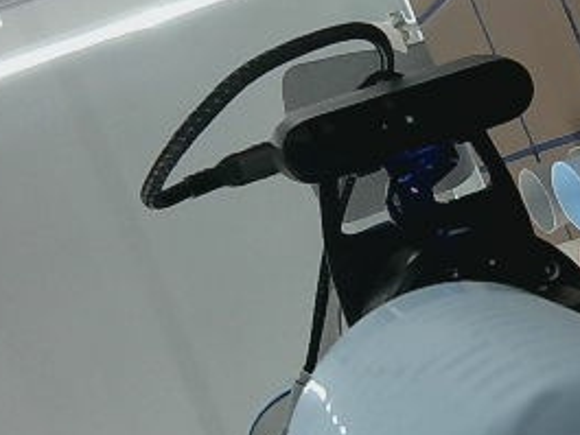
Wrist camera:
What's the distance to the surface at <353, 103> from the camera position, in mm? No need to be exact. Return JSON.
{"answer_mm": 321}
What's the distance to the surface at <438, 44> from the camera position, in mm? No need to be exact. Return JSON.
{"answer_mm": 1445}
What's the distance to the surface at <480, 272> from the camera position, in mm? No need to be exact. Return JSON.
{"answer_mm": 306}
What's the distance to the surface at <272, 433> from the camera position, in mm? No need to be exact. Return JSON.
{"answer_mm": 516}
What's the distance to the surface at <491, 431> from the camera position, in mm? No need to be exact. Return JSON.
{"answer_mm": 129}
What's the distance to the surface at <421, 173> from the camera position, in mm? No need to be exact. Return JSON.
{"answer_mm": 327}
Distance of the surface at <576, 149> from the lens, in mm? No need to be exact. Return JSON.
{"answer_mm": 1119}
